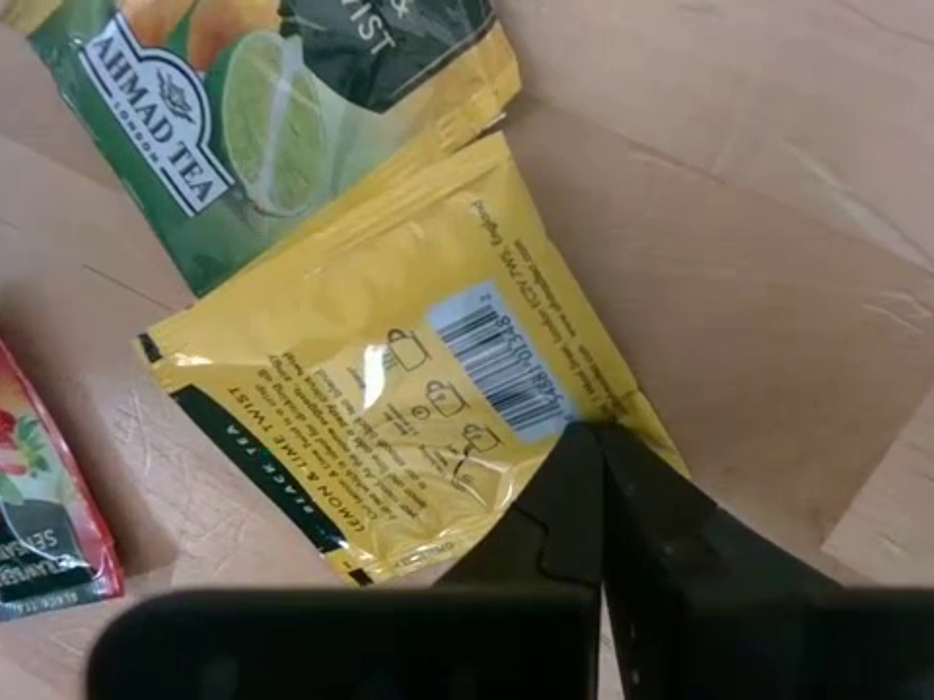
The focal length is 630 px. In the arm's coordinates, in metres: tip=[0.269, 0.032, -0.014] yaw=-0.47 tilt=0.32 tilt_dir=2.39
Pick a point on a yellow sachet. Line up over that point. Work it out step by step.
Yellow sachet: pixel (395, 397)
Spot straight below the gripper: (607, 454)
Offset right in the picture ≈ -0.033 m
Offset up in the picture ≈ 0.011 m
Picture right, in the arm's axes = (cos(yaw), sin(yaw)) = (cos(-0.47), sin(-0.47)) = (0.892, -0.453)
Picture up, in the arm's axes = (-sin(yaw), cos(yaw)) = (0.453, 0.892)
Move = offset right * picture right + offset up * picture up = -0.033 * (0.892, -0.453) + 0.011 * (0.453, 0.892) = (-0.024, 0.025) m
New position = tip + move = (0.269, 0.032) + (-0.024, 0.025) = (0.245, 0.057) m
Distance to move = sqrt((-0.024)^2 + 0.025^2) = 0.035 m
Already lined up (within 0.02 m)? 0.035 >= 0.02, so no
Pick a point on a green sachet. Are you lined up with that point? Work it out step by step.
Green sachet: pixel (279, 98)
Spot straight below the gripper: (607, 454)
Offset right in the picture ≈ -0.054 m
Offset up in the picture ≈ 0.059 m
Picture right, in the arm's axes = (cos(yaw), sin(yaw)) = (cos(-0.47), sin(-0.47)) = (0.892, -0.453)
Picture up, in the arm's axes = (-sin(yaw), cos(yaw)) = (0.453, 0.892)
Move = offset right * picture right + offset up * picture up = -0.054 * (0.892, -0.453) + 0.059 * (0.453, 0.892) = (-0.021, 0.077) m
New position = tip + move = (0.269, 0.032) + (-0.021, 0.077) = (0.248, 0.109) m
Distance to move = sqrt((-0.021)^2 + 0.077^2) = 0.080 m
Lined up (within 0.02 m)? 0.080 >= 0.02, so no
